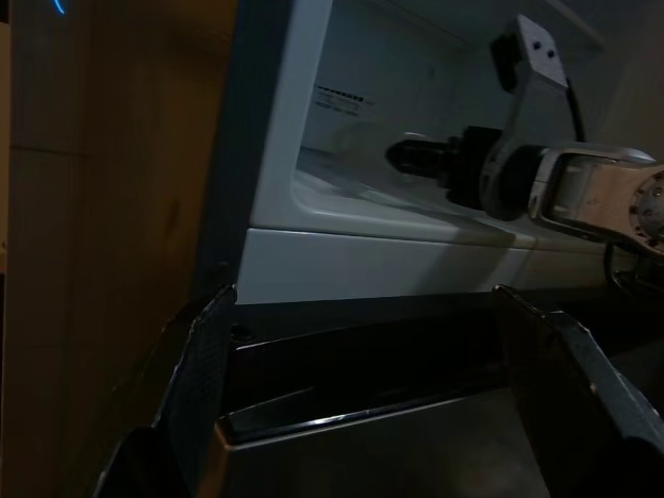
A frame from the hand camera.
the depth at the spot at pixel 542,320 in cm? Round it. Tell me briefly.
I'd estimate 8 centimetres.
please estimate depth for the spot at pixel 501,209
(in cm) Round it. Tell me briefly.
Depth: 28 centimetres.
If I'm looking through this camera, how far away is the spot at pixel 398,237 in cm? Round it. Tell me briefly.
Around 21 centimetres.
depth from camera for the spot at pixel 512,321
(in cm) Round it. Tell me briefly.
Close to 10 centimetres.
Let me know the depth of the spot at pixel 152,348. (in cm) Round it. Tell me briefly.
Somewhere near 8 centimetres.
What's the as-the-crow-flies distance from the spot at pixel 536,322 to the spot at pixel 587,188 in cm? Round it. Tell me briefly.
Straight line: 20 centimetres.
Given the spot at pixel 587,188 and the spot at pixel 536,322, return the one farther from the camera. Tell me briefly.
That would be the spot at pixel 587,188.
